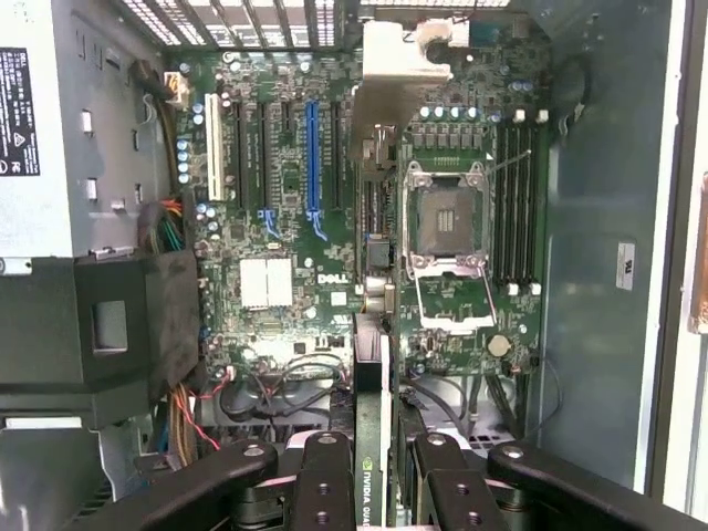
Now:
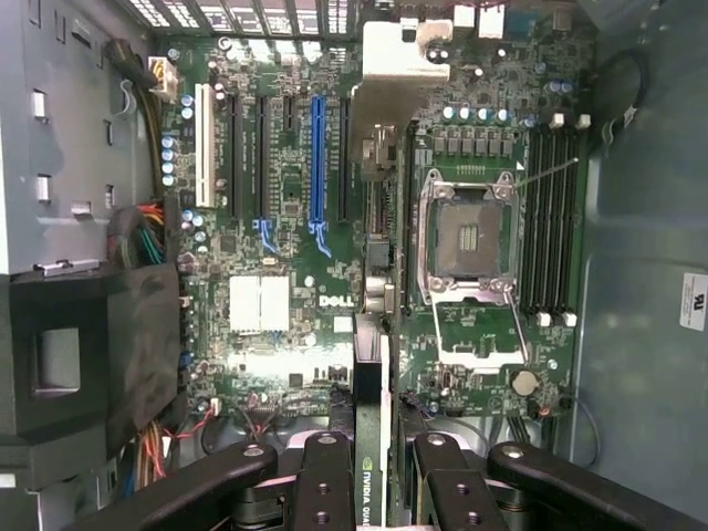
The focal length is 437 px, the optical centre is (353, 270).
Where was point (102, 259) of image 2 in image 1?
[135, 246]
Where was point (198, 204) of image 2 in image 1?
[211, 198]
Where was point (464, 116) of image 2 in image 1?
[438, 114]
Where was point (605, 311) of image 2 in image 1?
[564, 280]
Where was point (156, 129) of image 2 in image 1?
[172, 134]
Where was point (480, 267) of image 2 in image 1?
[457, 245]
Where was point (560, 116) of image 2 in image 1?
[521, 112]
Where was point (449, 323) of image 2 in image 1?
[431, 295]
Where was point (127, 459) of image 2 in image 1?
[161, 415]
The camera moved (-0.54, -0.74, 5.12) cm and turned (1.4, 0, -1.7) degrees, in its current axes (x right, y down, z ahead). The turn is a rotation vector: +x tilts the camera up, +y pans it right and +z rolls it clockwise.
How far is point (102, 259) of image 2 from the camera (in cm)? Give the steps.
Match in image 1: (135, 246)
Lens distortion: small
With the camera's turn undone = (135, 246) rotated by (-1.4, 0, 1.7) degrees = (136, 250)
Shift in x = 136 - 102 = 34 px
Pixels from centre = 136 - 353 = -217 px
Depth = (focal length · move right - pixels from centre · move ahead) / shift = (437 · (-0.54) - (-217) · 5.12) / 34 = (-235.98 - (-1111.04)) / 34 = 875.06 / 34 = 25.7 cm
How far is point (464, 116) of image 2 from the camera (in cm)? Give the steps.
Match in image 1: (438, 114)
Lens distortion: small
With the camera's turn undone = (438, 114) rotated by (-1.4, 0, 1.7) degrees = (442, 128)
Shift in x = 442 - 464 = -22 px
Pixels from centre = 442 - 353 = 89 px
Depth = (focal length · move right - pixels from centre · move ahead) / shift = (437 · (-0.54) - 89 · 5.12) / (-22) = (-235.98 - 455.68) / (-22) = -691.66 / (-22) = 31.4 cm
